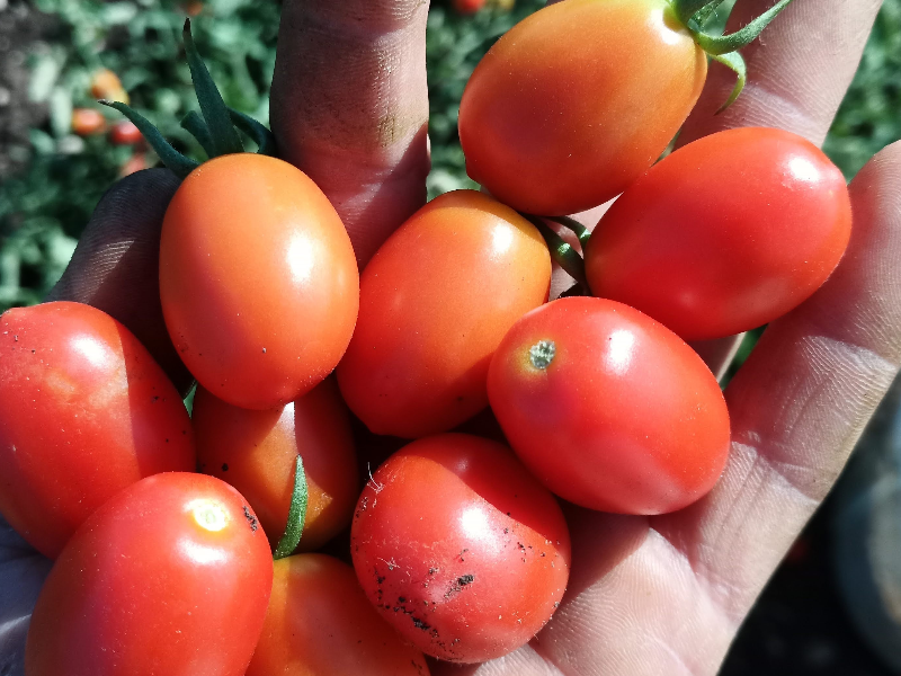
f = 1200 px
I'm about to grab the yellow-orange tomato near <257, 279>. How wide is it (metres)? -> Somewhere near 0.025 metres.
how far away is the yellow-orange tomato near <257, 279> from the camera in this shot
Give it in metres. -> I'd estimate 0.147 metres.
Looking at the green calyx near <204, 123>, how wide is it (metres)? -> 0.024 metres wide.
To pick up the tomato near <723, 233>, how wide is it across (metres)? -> Around 0.025 metres, I'd say.
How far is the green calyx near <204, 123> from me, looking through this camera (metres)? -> 0.165 metres from the camera.
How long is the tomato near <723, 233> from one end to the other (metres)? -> around 0.036 metres
